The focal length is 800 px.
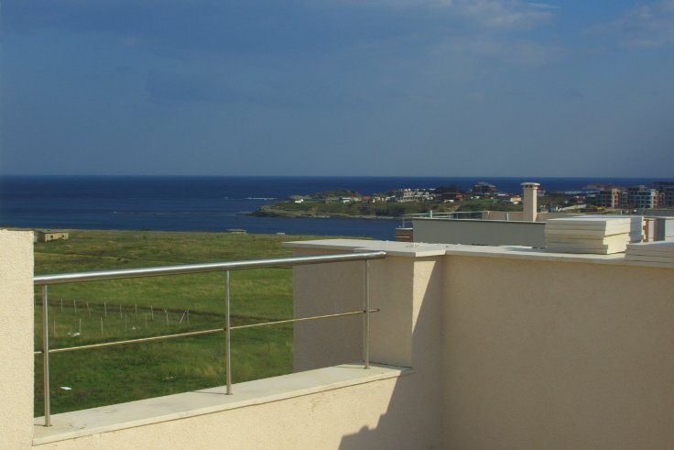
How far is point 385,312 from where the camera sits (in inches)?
178

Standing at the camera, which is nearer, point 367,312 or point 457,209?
point 367,312

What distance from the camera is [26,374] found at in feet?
9.53

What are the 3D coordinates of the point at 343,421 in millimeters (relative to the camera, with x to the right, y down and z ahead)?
(35, 999, 4078)

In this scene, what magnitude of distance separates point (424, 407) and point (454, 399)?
201 mm

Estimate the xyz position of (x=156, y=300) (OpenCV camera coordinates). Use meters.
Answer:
(-4.26, 1.77, 18.83)

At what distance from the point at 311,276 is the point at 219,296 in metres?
14.5

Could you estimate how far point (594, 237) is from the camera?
4.09m

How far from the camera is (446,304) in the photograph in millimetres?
4609

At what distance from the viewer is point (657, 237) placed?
46.5 feet

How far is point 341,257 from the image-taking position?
4098mm

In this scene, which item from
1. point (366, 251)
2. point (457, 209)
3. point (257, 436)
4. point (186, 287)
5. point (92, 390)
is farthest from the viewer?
point (457, 209)

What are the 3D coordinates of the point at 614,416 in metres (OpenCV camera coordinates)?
(1.37, 0.95, 3.96)

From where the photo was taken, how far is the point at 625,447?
12.9 feet

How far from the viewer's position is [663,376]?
12.5ft

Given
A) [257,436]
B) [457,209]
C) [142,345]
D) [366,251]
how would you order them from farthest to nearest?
[457,209] → [142,345] → [366,251] → [257,436]

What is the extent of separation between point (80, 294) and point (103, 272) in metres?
16.2

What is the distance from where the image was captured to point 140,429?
3.30 metres

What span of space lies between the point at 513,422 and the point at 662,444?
80 cm

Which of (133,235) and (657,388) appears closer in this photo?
(657,388)

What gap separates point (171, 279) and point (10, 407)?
747 inches

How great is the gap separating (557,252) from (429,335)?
0.87 m

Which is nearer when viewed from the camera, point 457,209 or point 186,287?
point 186,287
